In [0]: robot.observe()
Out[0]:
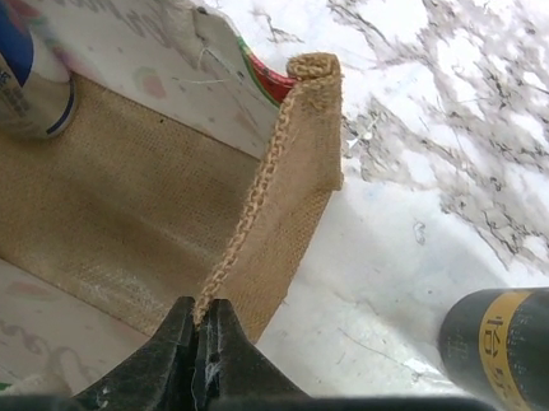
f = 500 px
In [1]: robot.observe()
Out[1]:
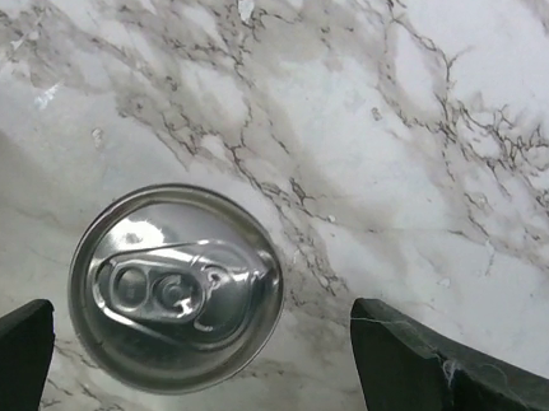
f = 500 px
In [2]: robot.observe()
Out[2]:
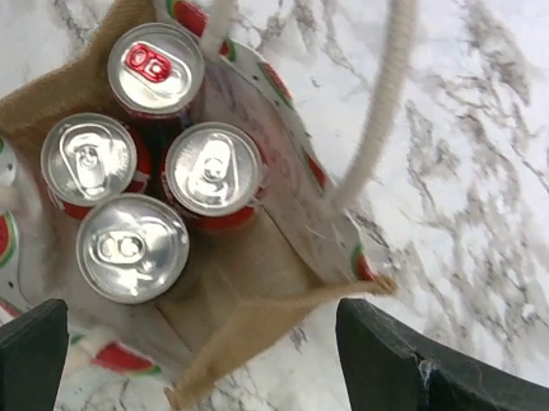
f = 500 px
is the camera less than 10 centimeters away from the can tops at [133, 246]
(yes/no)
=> No
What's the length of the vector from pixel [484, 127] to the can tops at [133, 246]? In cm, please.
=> Roughly 32.1 centimeters
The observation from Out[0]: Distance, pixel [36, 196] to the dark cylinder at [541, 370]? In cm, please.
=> Roughly 25.7 centimeters
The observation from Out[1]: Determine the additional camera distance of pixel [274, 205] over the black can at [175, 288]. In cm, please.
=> Roughly 15.5 centimeters
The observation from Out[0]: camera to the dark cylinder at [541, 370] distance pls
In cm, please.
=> Roughly 16.0 centimeters
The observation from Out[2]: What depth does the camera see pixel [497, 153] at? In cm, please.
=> Roughly 43.3 centimeters
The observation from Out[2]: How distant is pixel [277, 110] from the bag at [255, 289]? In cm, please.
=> Roughly 15.6 centimeters
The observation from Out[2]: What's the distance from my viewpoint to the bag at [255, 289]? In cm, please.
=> Roughly 38.6 centimeters
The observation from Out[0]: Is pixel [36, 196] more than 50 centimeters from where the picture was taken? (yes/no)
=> No
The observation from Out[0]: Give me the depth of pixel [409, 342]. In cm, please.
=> Roughly 27.1 centimeters
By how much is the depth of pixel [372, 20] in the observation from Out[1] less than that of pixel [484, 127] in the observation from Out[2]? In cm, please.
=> 14.9 centimeters
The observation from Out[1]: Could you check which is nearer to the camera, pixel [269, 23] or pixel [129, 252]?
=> Pixel [129, 252]
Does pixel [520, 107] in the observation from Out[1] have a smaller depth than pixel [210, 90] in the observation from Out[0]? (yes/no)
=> No
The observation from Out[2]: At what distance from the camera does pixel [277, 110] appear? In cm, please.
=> Roughly 28.6 centimeters
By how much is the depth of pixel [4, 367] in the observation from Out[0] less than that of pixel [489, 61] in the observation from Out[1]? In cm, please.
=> 14.6 centimeters
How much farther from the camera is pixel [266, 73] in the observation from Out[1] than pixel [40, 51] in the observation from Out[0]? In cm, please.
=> 3.8 centimeters
